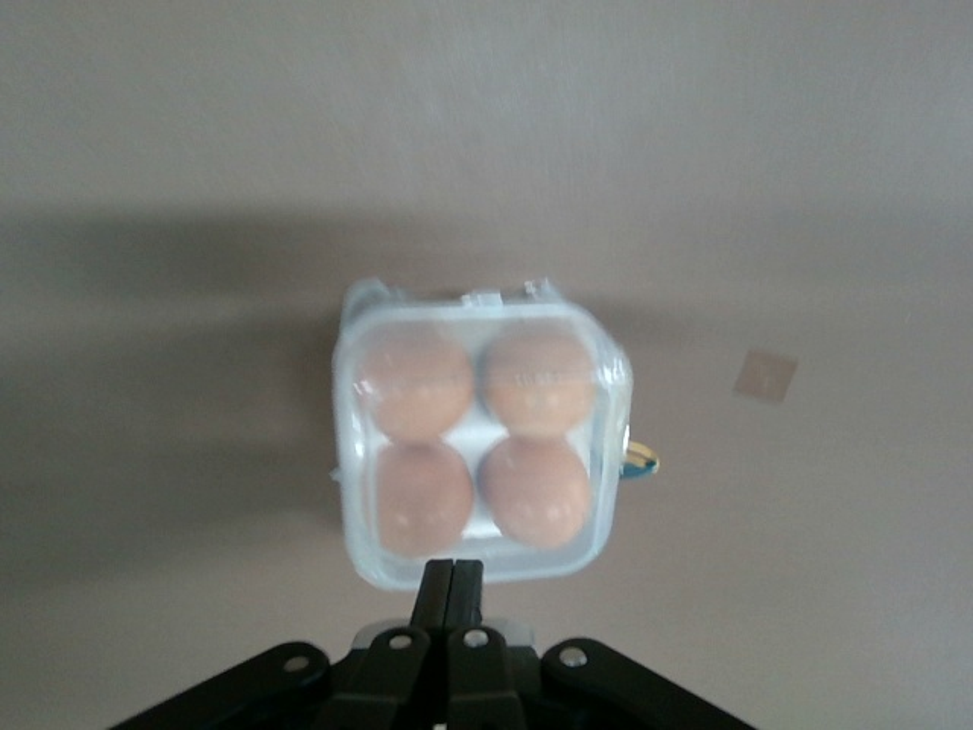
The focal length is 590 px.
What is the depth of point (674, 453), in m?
0.290
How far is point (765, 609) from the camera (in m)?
0.339
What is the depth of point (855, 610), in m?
0.355
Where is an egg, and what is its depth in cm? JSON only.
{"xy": [535, 487], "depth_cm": 21.7}
